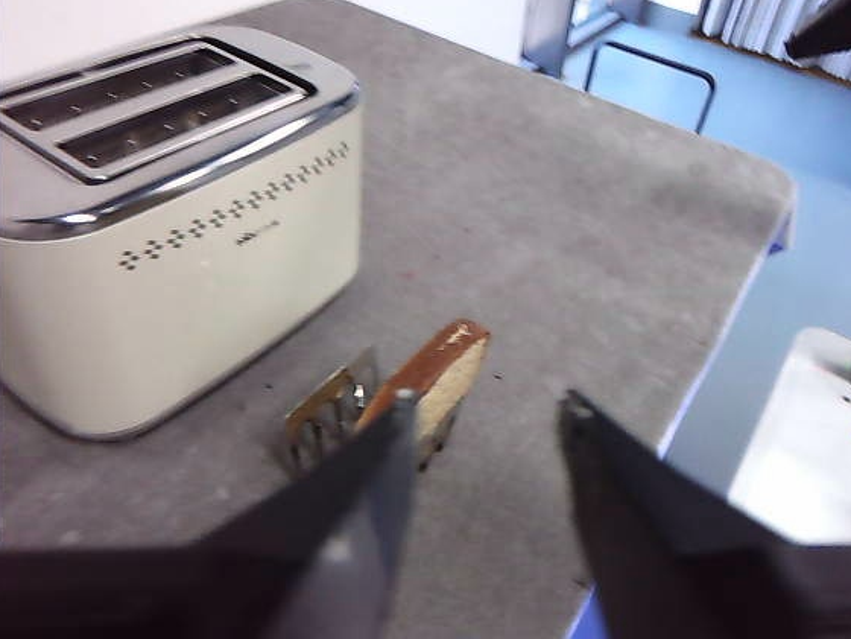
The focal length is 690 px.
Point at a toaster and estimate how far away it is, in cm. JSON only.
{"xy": [178, 213], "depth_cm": 36.6}
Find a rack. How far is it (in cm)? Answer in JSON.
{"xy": [330, 419], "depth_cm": 46.6}
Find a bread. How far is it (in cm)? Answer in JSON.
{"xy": [438, 382], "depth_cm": 33.5}
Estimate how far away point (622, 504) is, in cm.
9.3
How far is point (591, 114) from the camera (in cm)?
89.2
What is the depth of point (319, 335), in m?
0.53
